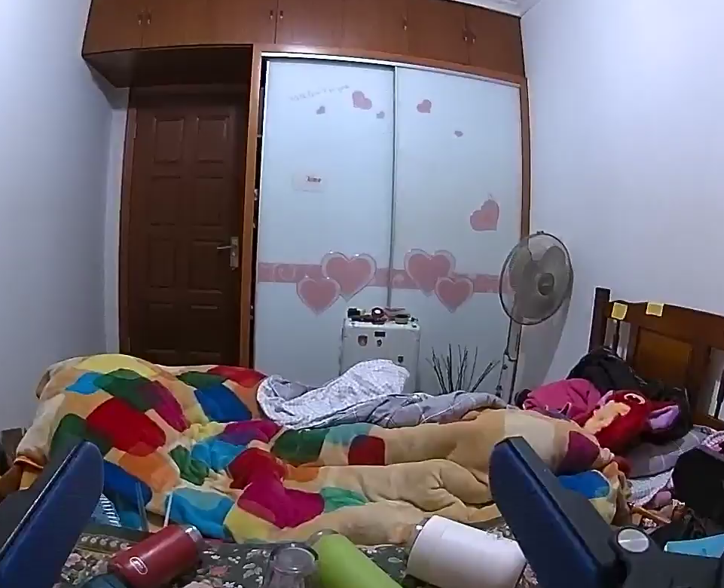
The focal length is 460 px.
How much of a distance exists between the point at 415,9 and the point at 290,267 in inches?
64.90

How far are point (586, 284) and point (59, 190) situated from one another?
8.637 ft

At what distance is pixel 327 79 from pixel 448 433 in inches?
78.46

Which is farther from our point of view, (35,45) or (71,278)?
(71,278)

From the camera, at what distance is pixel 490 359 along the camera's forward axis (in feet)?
8.257

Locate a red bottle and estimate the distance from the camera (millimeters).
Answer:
[157,559], 421 millimeters

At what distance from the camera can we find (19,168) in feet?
5.094

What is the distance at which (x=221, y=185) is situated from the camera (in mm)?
2829

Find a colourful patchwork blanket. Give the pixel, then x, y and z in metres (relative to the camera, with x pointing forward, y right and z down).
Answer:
(266, 450), at (0.964, -0.205, 0.345)

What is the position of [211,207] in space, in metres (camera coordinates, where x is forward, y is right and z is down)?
(2.832, -0.957, -0.563)

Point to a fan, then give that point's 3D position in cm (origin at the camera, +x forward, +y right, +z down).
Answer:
[537,280], at (198.3, 79.4, -6.3)

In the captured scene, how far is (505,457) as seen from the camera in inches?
4.13

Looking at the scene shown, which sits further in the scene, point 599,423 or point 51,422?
point 599,423

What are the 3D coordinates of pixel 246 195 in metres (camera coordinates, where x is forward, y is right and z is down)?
(2.231, -0.567, -0.496)

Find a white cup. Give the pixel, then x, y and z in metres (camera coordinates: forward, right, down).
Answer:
(469,559), at (0.447, 0.130, 0.292)

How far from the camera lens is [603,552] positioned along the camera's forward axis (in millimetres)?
68

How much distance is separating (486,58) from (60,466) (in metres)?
2.812

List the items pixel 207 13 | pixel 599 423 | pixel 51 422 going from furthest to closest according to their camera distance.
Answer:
1. pixel 207 13
2. pixel 599 423
3. pixel 51 422

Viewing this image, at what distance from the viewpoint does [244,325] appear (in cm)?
229.3

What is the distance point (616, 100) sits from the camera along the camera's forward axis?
1.647 metres

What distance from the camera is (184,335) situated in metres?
2.878
